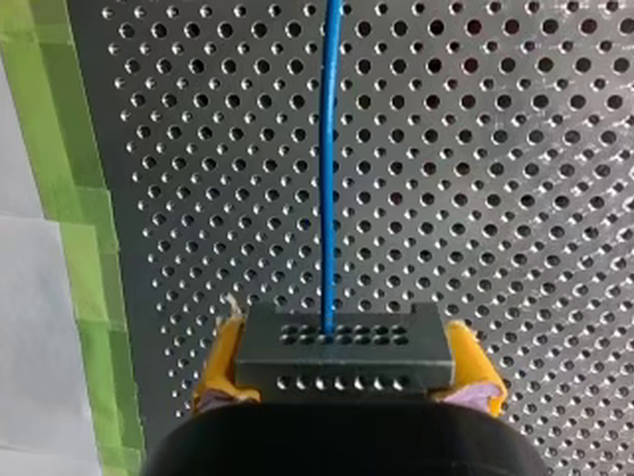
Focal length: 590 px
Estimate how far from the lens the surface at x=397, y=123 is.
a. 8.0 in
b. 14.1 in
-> b
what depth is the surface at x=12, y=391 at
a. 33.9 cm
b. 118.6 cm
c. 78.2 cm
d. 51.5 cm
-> d
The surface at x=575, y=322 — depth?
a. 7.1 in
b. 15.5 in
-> b
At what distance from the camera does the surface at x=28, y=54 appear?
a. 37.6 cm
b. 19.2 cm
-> a
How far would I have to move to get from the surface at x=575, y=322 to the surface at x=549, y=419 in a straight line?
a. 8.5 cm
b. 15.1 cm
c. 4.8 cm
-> a
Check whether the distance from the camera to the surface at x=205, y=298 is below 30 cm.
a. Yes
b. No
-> b
